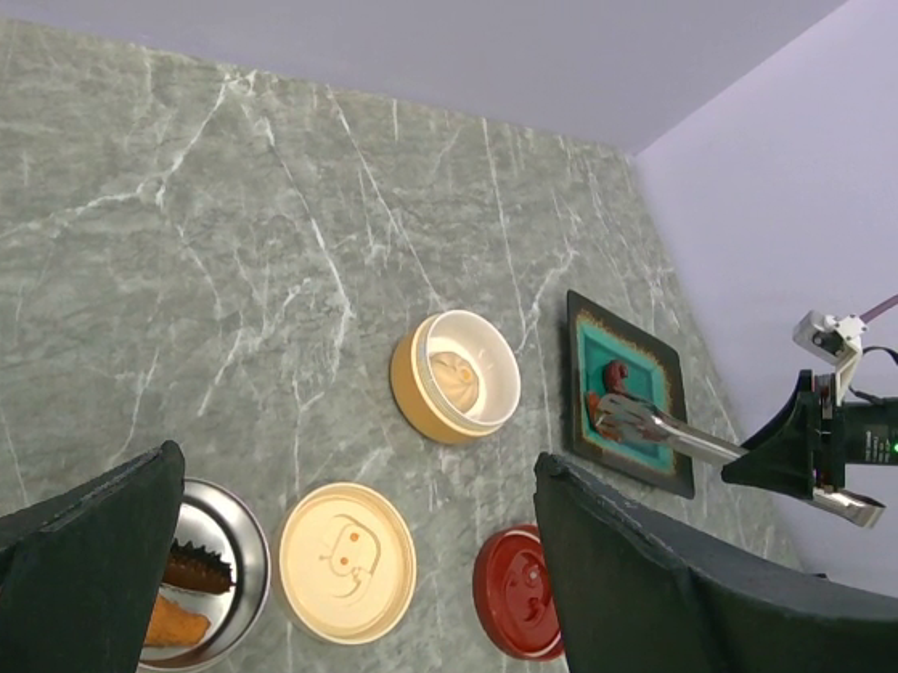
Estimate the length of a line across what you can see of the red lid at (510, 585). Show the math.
Physical size ≈ 10.6 cm
Opposite edges: (499, 534), (527, 659)
Size in pixels = √((527 - 499)² + (659 - 534)²) = 128 px
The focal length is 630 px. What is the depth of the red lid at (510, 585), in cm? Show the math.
Depth = focal length · physical size / size in pixels = 630 · 10.6 / 128 = 52.2 cm
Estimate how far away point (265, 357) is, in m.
0.506
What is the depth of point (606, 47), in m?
0.757
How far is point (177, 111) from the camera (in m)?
0.541
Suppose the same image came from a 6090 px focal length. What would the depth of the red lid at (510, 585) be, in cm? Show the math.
Depth = focal length · physical size / size in pixels = 6090 · 10.6 / 128 = 504.3 cm
